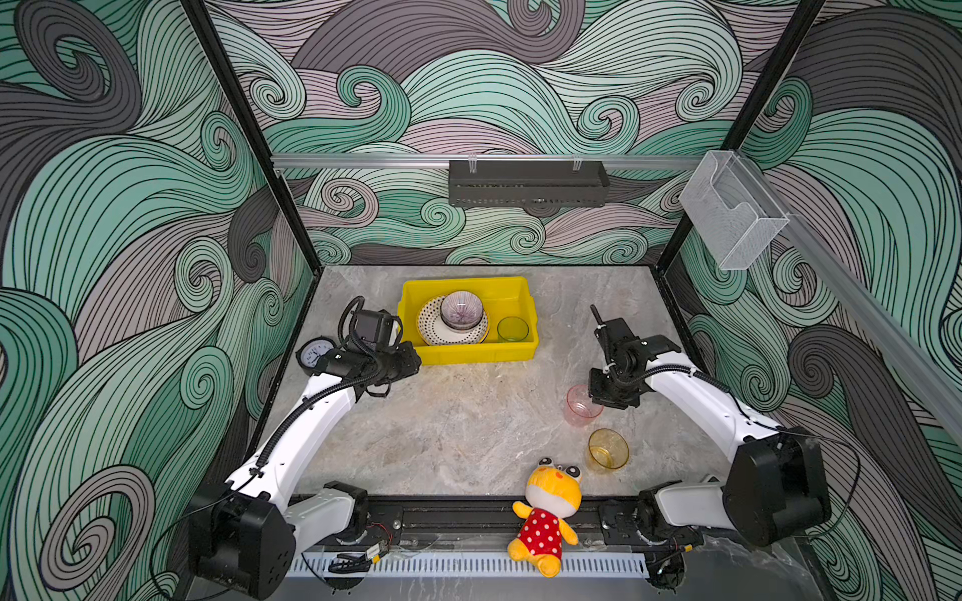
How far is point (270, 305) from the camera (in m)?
1.01
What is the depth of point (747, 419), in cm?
45.8
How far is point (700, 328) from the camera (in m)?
1.08
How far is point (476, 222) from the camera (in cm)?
113.7
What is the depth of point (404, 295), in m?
1.04
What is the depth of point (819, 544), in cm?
71.5
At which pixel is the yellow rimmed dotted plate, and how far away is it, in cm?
(431, 328), 102.7 cm
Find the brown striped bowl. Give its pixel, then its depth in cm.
(460, 310), 102.5 cm
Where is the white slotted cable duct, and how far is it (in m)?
(614, 564), 0.710 m
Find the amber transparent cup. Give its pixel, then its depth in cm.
(608, 453), 83.5 cm
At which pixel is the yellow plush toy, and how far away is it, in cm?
(553, 494), 71.8 cm
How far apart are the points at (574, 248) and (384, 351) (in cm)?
79.1
